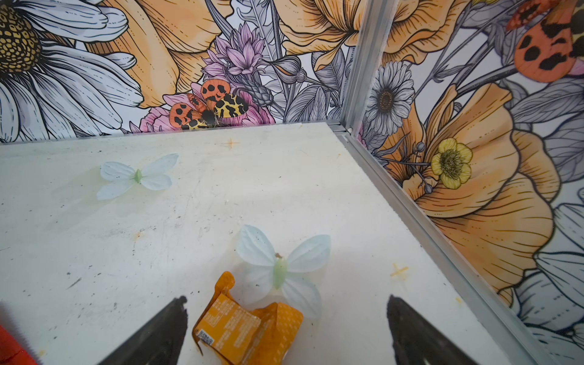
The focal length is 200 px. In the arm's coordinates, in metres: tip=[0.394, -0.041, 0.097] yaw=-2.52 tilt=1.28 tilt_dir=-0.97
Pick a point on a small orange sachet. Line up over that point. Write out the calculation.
Small orange sachet: pixel (248, 337)
Going straight down, the gripper lands at: (279, 349)
Offset right in the image ≈ -0.024 m
Offset up in the image ≈ 0.008 m
Image right, in the arm's axes = (cos(yaw), sin(yaw)) = (cos(-2.52), sin(-2.52)) = (-0.813, -0.582)
Image up, in the arm's axes = (-sin(yaw), cos(yaw)) = (0.582, -0.813)
Move = offset right × image right + offset up × image up = -0.024 × (-0.813, -0.582) + 0.008 × (0.582, -0.813) = (0.024, 0.007) m
Goal = tip + move = (0.394, -0.041) + (0.024, 0.007) = (0.418, -0.034) m
Length of the move = √(0.024² + 0.007²) = 0.025 m
Lined up before moving (within 0.02 m)? 0.025 ≥ 0.02, so no
